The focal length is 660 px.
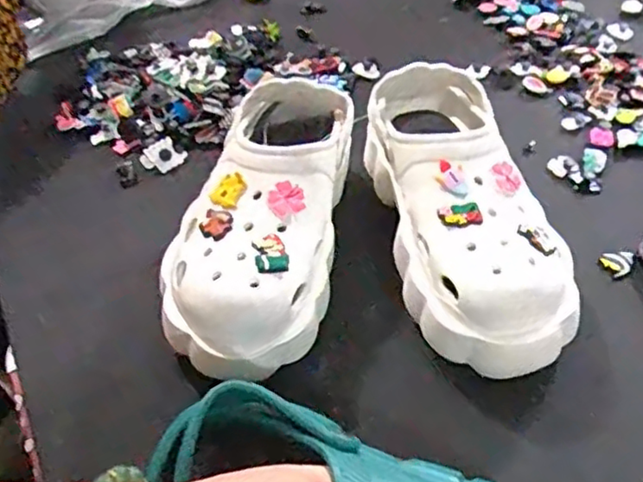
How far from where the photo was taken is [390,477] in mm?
310

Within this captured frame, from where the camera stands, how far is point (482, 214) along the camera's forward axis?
0.456 meters

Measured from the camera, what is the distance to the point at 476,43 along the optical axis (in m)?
0.751

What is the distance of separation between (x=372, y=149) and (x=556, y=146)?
0.183 metres

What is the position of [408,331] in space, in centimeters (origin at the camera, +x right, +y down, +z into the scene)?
(6.3, 6.5, 47.9)

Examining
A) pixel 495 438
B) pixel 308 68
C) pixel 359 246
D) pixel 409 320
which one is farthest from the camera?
pixel 308 68

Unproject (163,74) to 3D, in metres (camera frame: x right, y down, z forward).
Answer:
(-0.160, -0.169, 0.674)

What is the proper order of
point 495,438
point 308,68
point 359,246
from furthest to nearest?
point 308,68 > point 359,246 > point 495,438

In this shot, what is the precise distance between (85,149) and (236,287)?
0.991 ft

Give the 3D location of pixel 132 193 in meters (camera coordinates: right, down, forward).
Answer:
(-0.177, -0.045, 0.621)

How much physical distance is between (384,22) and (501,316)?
0.475 m

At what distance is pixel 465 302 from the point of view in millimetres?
437

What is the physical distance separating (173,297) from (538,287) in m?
0.243

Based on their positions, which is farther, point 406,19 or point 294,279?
point 406,19

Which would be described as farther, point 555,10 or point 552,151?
point 555,10

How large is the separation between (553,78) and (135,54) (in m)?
0.456

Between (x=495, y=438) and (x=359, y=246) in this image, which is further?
(x=359, y=246)

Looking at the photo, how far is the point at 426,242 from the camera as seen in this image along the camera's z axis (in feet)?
1.532

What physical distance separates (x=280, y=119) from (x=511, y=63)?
1.007 feet

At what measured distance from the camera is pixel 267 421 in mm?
331

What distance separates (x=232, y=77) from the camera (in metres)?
0.682

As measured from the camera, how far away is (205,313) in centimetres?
42.7

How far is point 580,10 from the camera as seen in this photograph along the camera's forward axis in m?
0.789
